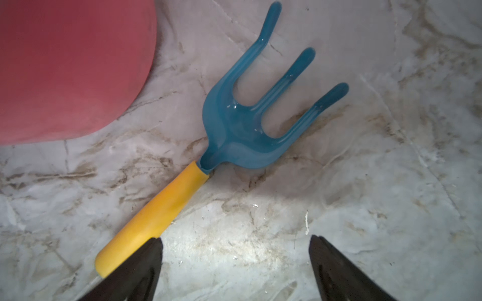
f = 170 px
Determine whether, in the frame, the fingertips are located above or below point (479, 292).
above
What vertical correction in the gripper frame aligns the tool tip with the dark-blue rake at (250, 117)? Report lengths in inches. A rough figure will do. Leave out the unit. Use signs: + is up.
2
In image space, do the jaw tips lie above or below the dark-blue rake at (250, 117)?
below
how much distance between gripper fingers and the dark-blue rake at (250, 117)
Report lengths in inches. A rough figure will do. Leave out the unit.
3
